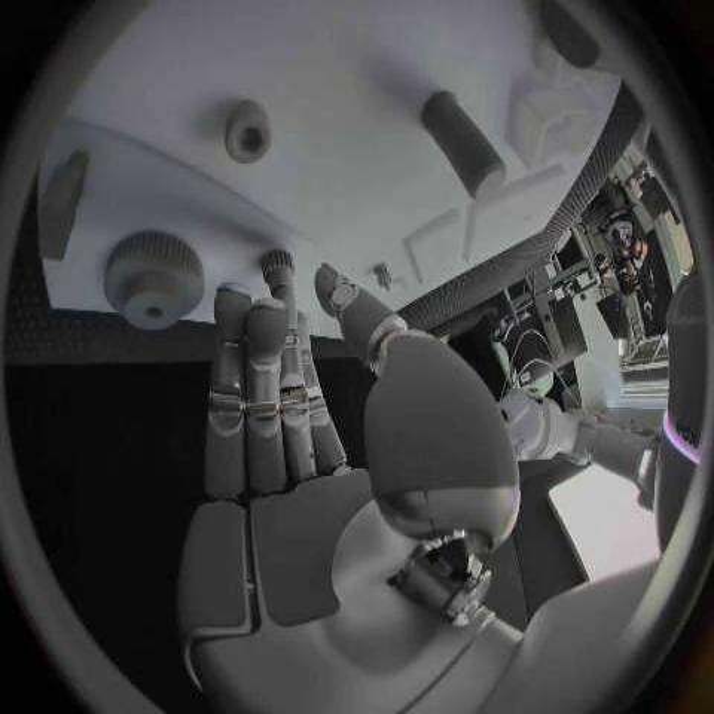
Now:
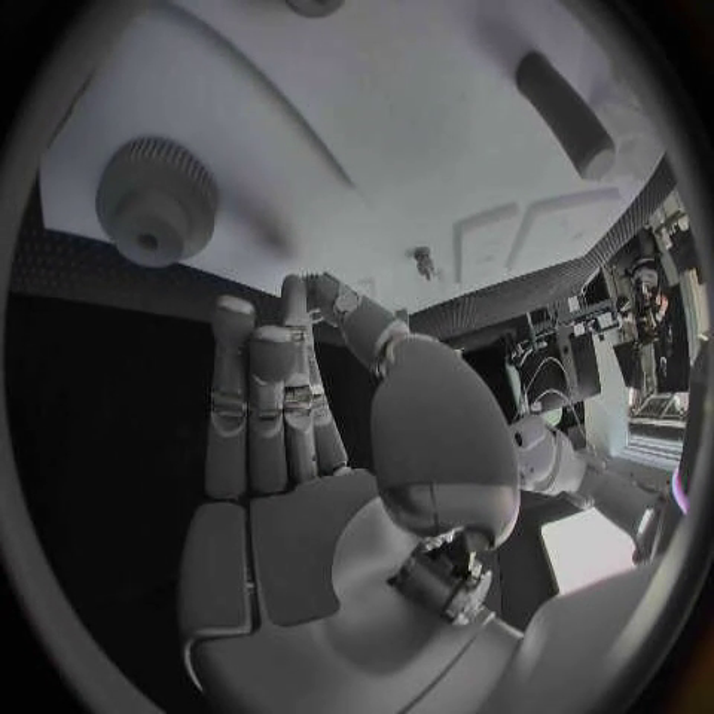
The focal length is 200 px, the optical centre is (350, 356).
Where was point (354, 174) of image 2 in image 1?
[308, 232]
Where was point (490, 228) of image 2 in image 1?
[436, 235]
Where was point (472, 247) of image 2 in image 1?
[424, 253]
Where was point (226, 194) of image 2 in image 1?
[212, 261]
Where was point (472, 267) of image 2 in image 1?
[429, 268]
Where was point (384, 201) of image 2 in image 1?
[338, 239]
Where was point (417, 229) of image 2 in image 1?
[371, 252]
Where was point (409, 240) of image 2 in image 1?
[368, 260]
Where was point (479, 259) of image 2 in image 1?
[435, 260]
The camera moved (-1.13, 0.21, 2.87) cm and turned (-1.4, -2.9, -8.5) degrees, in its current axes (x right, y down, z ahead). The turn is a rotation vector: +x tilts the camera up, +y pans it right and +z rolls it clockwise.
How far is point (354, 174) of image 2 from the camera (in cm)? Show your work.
In image 1: (308, 232)
Lens distortion: too large to triangulate
Depth ~ 7.1 cm
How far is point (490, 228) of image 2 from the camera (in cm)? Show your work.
In image 1: (436, 235)
Lens distortion: too large to triangulate
Depth ~ 11.7 cm
